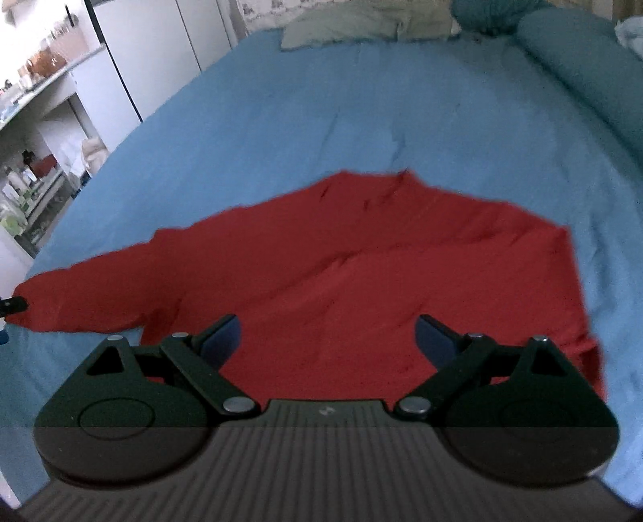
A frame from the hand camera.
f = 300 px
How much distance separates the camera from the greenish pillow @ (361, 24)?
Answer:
Close to 31.5 in.
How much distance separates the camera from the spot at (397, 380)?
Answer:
Close to 8.2 in.
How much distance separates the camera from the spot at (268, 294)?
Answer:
Close to 10.9 in.
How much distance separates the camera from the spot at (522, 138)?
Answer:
Close to 14.4 in.
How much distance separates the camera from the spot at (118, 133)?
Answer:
Close to 29.9 in.
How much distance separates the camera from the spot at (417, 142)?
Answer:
Close to 15.6 in.
